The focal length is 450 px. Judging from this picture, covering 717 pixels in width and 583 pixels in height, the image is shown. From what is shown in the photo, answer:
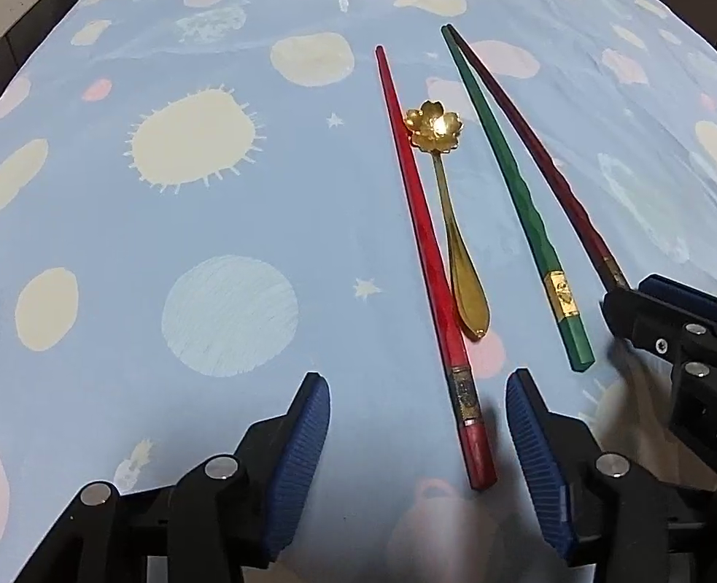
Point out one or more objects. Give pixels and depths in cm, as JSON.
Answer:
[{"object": "red chopstick", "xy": [426, 257], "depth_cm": 16.5}, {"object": "tablecloth", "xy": [123, 228], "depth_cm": 16.6}]

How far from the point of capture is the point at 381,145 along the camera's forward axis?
7.73 inches

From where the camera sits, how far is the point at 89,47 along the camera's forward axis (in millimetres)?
236

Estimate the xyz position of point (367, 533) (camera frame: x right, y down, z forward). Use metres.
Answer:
(0.001, 0.070, 0.117)

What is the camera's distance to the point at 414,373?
0.469 feet

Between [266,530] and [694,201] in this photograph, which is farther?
[694,201]

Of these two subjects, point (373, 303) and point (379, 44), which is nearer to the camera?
point (373, 303)

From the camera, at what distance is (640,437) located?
0.131 meters

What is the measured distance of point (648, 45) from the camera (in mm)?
294

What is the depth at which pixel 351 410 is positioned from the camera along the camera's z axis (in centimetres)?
13.6

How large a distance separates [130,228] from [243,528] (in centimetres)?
13.7

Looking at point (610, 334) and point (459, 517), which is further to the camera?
point (610, 334)

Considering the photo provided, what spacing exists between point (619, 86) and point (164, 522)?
331 mm

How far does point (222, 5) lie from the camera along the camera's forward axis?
26.5 cm

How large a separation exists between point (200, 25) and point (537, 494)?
1.014 feet

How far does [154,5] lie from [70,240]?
0.222 meters

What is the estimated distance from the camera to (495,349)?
148mm

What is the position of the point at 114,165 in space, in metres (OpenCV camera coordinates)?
(-0.116, -0.056, 0.182)
